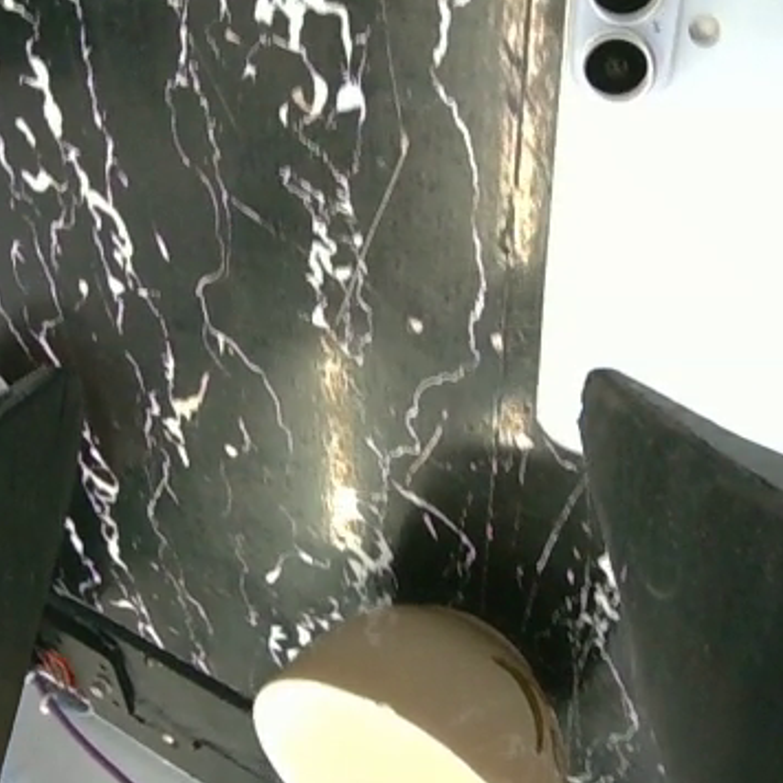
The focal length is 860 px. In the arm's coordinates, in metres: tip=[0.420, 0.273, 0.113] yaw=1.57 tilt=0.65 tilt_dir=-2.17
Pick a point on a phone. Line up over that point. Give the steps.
Phone: pixel (753, 53)
Spot straight below the gripper: (536, 182)
Offset right in the image ≈ 0.046 m
Offset up in the image ≈ 0.043 m
Image right, in the arm's axes = (cos(yaw), sin(yaw)) = (cos(1.57), sin(1.57)) = (0.001, 1.000)
Image up, in the arm's axes = (-sin(yaw), cos(yaw)) = (-1.000, 0.001)
Move = offset right × image right + offset up × image up = 0.046 × (0.001, 1.000) + 0.043 × (-1.000, 0.001) = (-0.043, 0.046) m
Target = tip + move = (0.420, 0.273) + (-0.043, 0.046) = (0.377, 0.319) m
Length of the move = √((-0.043)² + 0.046²) = 0.063 m
Lined up before moving (within 0.02 m)? 0.063 ≥ 0.02, so no
